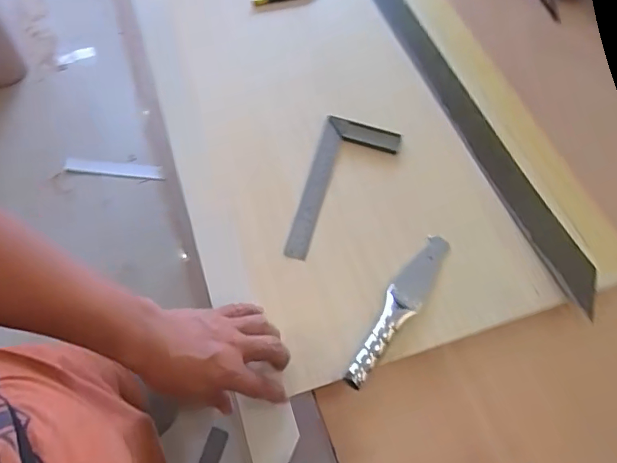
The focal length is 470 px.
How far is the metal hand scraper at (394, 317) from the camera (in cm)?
50.2
